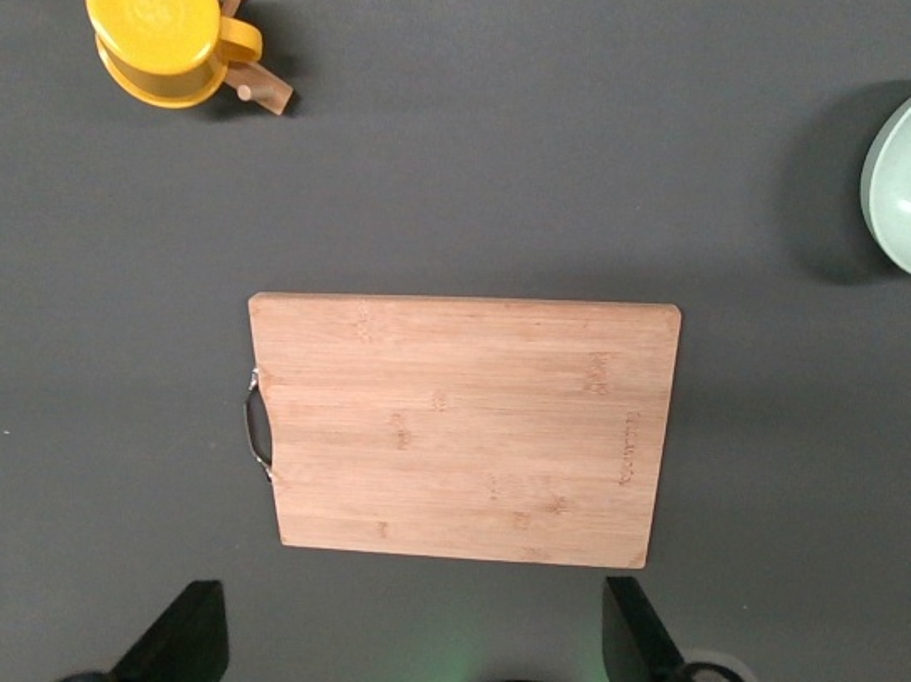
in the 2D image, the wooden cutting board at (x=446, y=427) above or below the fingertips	above
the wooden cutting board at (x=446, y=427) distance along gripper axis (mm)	367
